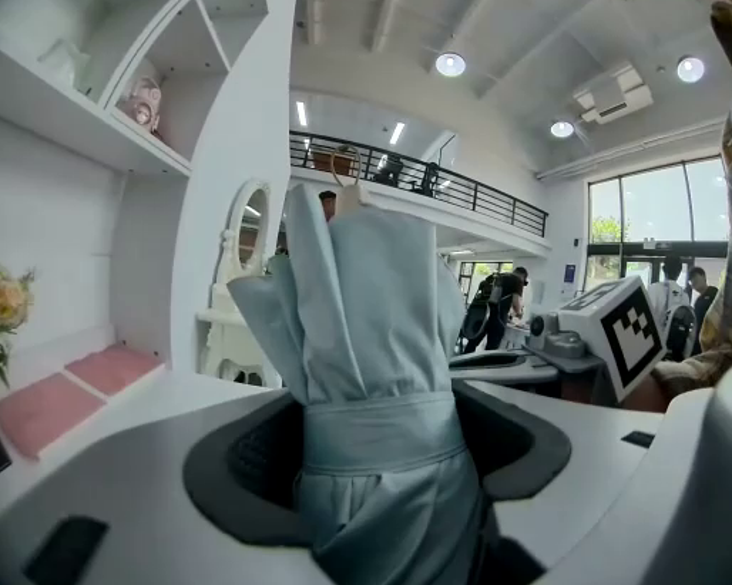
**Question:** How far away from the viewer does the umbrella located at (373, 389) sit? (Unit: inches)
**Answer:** The camera is 3.2 inches from the umbrella located at (373, 389).

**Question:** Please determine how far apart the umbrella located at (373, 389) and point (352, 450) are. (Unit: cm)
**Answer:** It comes to 2.7 centimeters.

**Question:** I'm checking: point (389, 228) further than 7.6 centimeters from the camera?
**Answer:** Yes.

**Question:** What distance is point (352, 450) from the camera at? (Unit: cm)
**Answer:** It's 7.6 centimeters away.

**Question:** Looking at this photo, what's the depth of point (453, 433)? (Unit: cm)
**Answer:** Close to 8.2 centimeters.

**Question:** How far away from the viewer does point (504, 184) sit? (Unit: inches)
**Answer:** It's 171.8 inches away.

